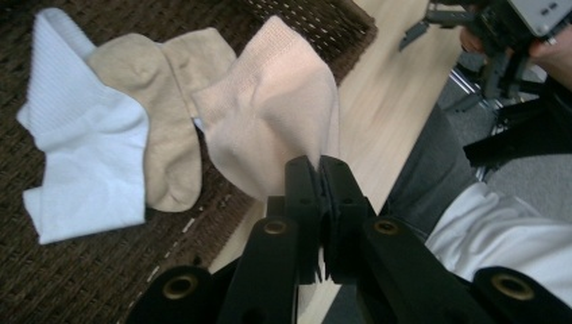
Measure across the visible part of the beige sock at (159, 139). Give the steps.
True size ≈ 16.5 cm
Edges: (117, 38), (188, 207)
Apparent size = √((188 − 117)² + (207 − 38)²) = 183 px
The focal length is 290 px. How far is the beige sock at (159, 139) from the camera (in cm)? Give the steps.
Depth = focal length × true size ÷ apparent size = 290 × 16.5 ÷ 183 = 26.1 cm
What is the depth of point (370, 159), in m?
0.374
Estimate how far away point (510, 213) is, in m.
0.451
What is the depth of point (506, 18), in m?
0.295
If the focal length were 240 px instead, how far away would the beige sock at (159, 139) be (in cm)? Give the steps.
Depth = focal length × true size ÷ apparent size = 240 × 16.5 ÷ 183 = 21.6 cm
